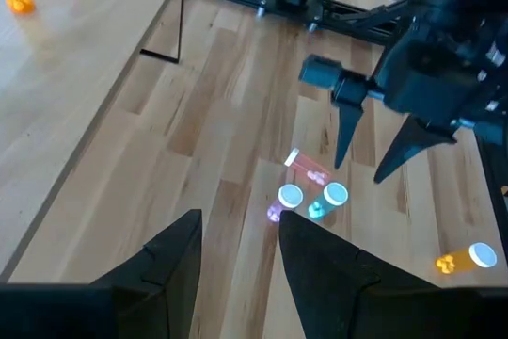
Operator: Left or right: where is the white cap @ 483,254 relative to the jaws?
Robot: Right.
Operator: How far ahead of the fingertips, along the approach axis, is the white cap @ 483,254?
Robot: 195 mm.
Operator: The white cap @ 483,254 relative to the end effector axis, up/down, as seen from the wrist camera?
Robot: 150 mm down.
